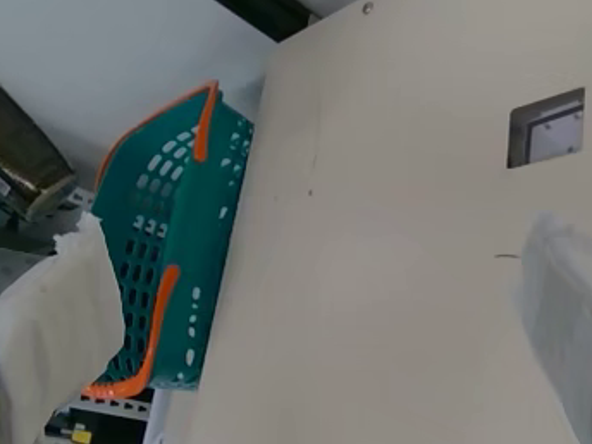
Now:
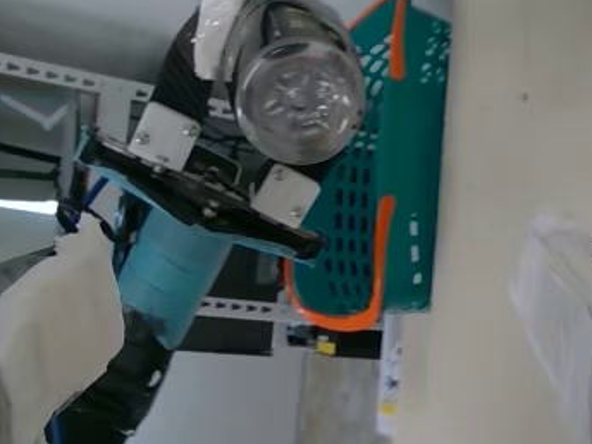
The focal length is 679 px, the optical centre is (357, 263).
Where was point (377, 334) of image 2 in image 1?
[141, 426]
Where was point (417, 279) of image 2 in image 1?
[190, 357]
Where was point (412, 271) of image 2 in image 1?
[186, 346]
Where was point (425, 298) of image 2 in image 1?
[195, 373]
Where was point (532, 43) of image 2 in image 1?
[322, 149]
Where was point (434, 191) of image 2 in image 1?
[219, 269]
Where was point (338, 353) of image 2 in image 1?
out of view
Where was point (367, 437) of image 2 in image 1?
out of view
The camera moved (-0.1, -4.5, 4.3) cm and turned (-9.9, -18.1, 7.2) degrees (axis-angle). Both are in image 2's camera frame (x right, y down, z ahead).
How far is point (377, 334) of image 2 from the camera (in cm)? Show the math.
Same point in image 1: (141, 426)
Lens distortion: small
Without the rotation = (141, 426) rotated by (9.9, 18.1, -7.2) degrees = (378, 312)
Disparity in y = 312 - 334 = -22 px
Pixels from centre = 312 - 263 = 49 px
Depth = (focal length × move down - pixels from centre × move ahead) / disparity = (679 × (-4.5) - 49 × 4.3) / (-22) = (-3055.5 - 210.7) / (-22) = -3266.2 / (-22) = 148.5 cm
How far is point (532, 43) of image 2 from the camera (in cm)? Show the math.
Same point in image 1: (322, 149)
Lens distortion: small
Without the rotation = (322, 149) rotated by (9.9, 18.1, -7.2) degrees = (521, 9)
Disparity in y = 9 - 43 = -34 px
Pixels from centre = 9 - 263 = -254 px
Depth = (focal length × move down - pixels from centre × move ahead) / disparity = (679 × (-4.5) - (-254) × 4.3) / (-34) = (-3055.5 - (-1092.2)) / (-34) = -1963.3 / (-34) = 57.7 cm
